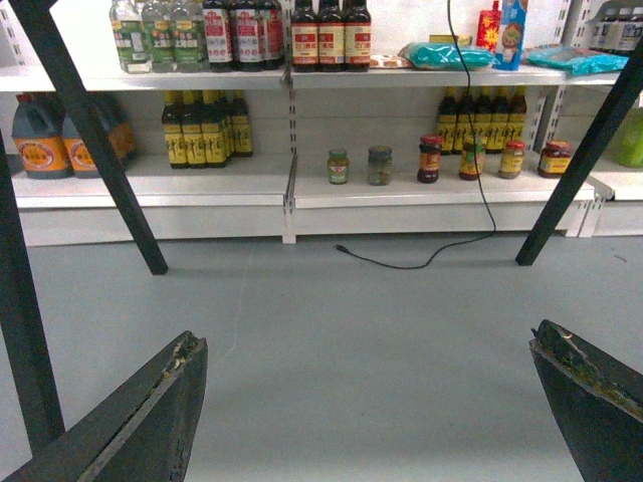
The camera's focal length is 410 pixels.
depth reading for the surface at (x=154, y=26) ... 103 centimeters
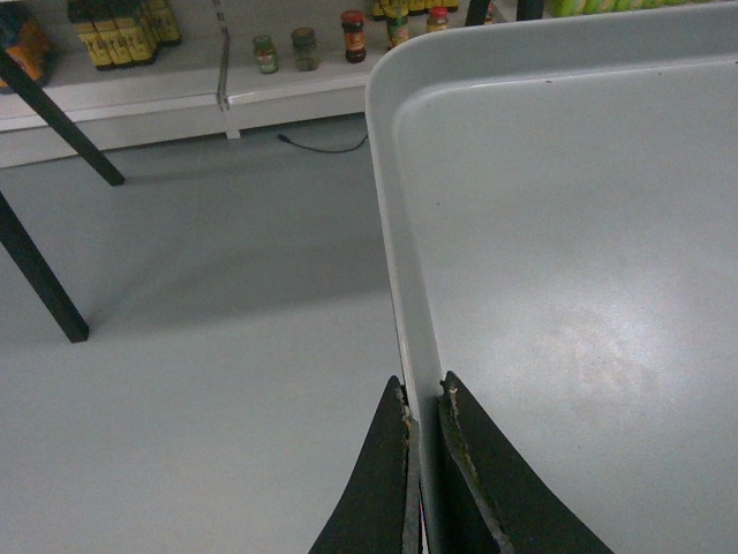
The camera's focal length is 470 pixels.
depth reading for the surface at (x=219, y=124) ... 143 centimeters
